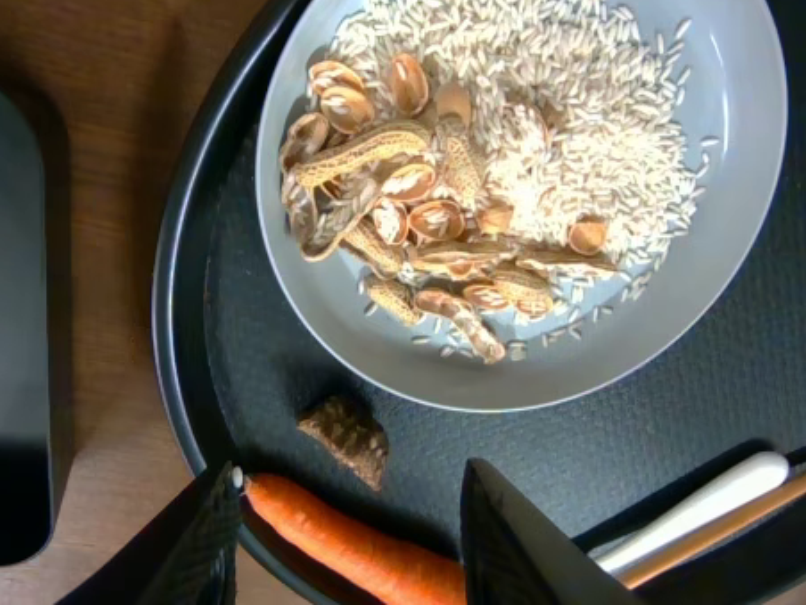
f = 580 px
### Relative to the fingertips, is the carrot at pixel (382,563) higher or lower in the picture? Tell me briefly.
The carrot at pixel (382,563) is lower in the picture.

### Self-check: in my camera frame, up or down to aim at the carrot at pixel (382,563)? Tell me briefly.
It's down.

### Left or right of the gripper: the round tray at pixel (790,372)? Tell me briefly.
right

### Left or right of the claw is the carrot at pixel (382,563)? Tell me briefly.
Looks like right.

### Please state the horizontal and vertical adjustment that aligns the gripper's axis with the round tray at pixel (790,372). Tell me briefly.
Shift 20.1 cm right and 8.0 cm down.

